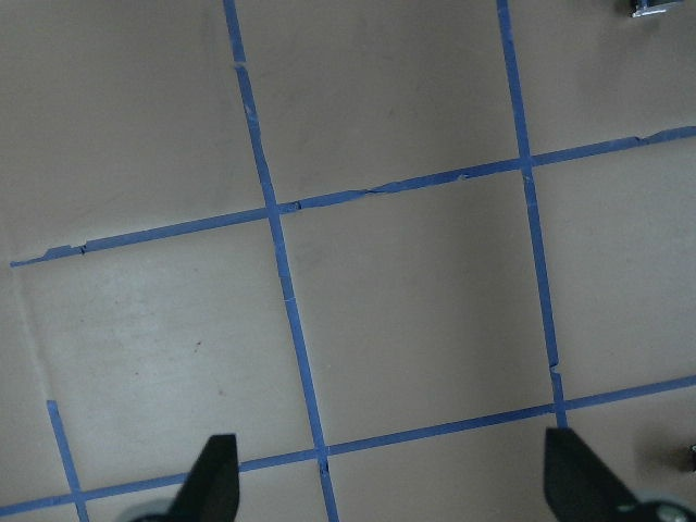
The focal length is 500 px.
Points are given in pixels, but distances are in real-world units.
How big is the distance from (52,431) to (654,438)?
596 mm

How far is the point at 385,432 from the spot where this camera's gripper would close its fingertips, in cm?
35.5

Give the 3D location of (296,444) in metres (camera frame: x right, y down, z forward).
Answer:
(-0.057, 0.184, 0.496)

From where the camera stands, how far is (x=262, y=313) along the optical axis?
479 mm

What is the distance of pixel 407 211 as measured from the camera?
1.538ft

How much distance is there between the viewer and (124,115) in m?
0.453

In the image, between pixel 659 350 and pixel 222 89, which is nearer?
pixel 222 89

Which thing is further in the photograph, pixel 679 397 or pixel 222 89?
pixel 679 397

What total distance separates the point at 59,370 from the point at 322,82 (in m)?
0.370

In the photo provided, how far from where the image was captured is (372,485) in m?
0.503

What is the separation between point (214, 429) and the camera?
492 mm

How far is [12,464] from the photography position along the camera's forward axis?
0.492 m

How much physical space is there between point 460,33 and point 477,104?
0.213ft

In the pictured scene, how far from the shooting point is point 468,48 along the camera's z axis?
45.1 cm

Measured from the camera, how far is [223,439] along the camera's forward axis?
14.0 centimetres

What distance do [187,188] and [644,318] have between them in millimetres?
452

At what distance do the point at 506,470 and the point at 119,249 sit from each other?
17.07 inches

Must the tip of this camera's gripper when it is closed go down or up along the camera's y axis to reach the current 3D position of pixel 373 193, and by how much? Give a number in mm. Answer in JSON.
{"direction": "up", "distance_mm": 120}

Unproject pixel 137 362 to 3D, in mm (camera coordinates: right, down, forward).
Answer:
(-208, 101, 482)

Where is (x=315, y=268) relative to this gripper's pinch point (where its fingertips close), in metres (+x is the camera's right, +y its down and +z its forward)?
(-0.047, -0.050, 0.314)

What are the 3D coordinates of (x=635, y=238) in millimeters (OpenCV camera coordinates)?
(267, -18, 476)

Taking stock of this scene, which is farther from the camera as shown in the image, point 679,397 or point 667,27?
point 679,397

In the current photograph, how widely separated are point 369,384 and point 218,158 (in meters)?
0.257

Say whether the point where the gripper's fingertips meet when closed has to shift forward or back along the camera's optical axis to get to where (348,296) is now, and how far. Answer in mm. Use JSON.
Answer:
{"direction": "forward", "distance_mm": 319}

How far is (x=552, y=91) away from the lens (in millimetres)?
458
